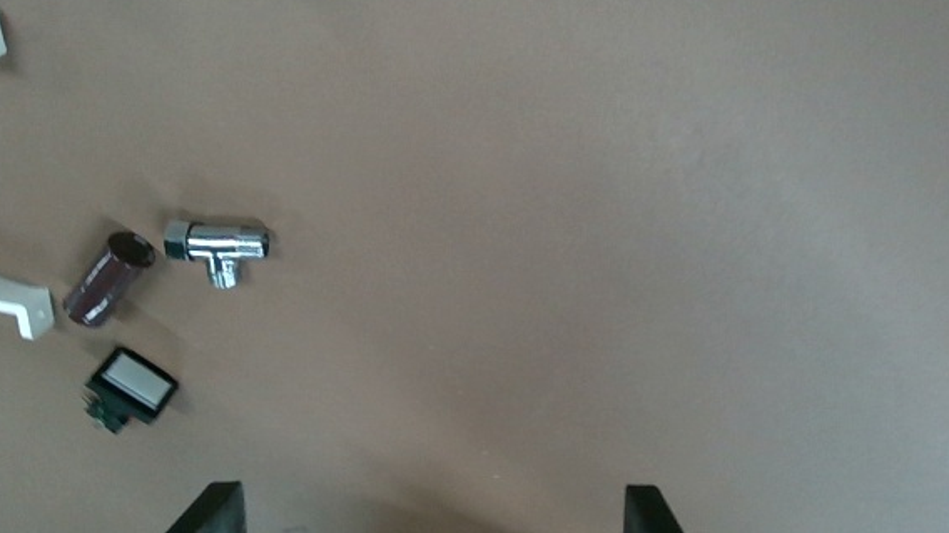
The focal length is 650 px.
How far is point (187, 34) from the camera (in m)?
0.34
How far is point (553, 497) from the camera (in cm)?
50.3
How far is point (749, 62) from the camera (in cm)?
34.7
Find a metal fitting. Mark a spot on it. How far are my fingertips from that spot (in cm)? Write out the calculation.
Where the fingertips would meet: pixel (434, 521), depth ≈ 16.4 cm
Metal fitting: pixel (223, 244), depth ≈ 38.5 cm
Ahead = object depth − fingertip depth = 38.5 − 16.4 = 22.1 cm
Right of the fingertips ≈ -14.0 cm
Down from the fingertips ≈ -8.1 cm
Total distance = √(ahead² + right² + down²) = √(22.1² + (-14.0)² + (-8.1)²) = 27.4 cm
